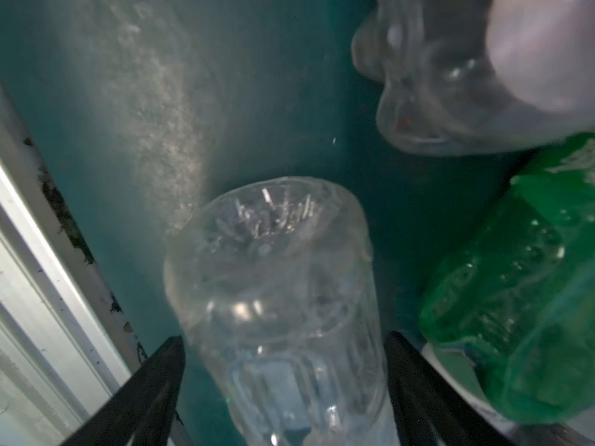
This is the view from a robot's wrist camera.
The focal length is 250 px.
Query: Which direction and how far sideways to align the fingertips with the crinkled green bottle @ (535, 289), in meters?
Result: Just about 0.087 m right.
